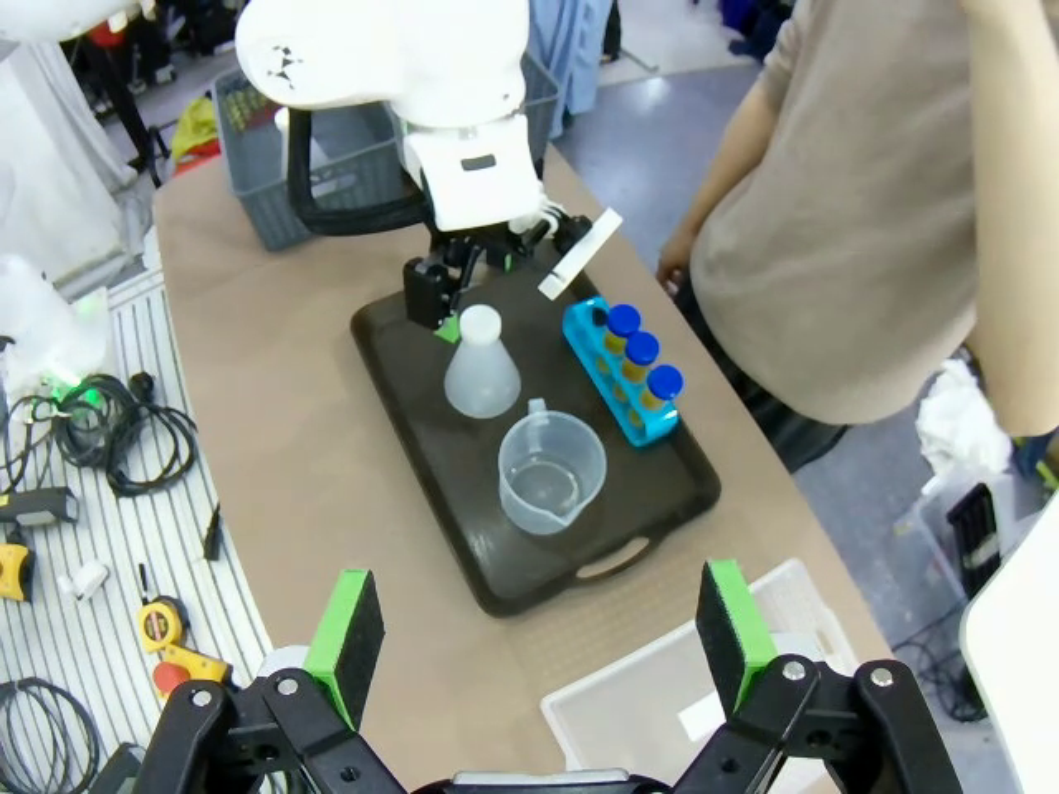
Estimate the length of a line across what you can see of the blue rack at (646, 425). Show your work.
Actual span: about 17.4 cm
Edge pixels: (577, 303), (660, 437)
Span in pixels = sqrt((660 - 577)^2 + (437 - 303)^2) = 158 px
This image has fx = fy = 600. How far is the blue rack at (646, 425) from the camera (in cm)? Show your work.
Depth = focal length * actual span / span in pixels = 600 * 17.4 / 158 = 66.1 cm
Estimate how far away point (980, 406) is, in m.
1.64
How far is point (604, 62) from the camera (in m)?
2.35
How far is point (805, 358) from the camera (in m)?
0.64
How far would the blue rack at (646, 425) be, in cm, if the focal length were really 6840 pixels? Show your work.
Depth = focal length * actual span / span in pixels = 6840 * 17.4 / 158 = 753.3 cm
